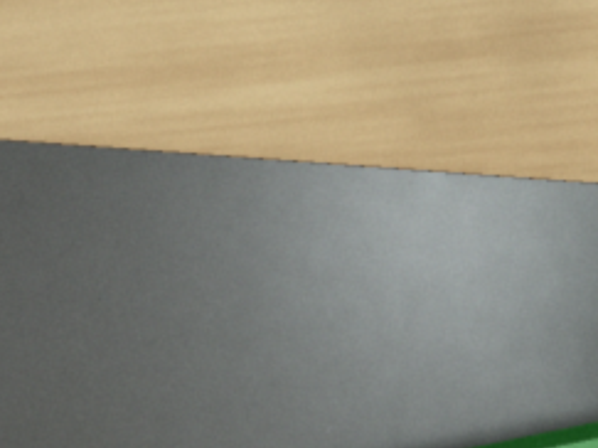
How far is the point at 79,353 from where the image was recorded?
14.0cm

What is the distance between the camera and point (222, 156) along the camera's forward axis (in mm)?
120

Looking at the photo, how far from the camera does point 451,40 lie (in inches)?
4.37

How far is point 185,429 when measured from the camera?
0.150m

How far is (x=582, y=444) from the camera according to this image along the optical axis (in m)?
0.148

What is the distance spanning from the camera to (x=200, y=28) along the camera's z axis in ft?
0.361

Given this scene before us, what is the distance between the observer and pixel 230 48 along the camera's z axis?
0.112 metres

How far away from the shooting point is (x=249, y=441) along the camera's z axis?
15.2 centimetres
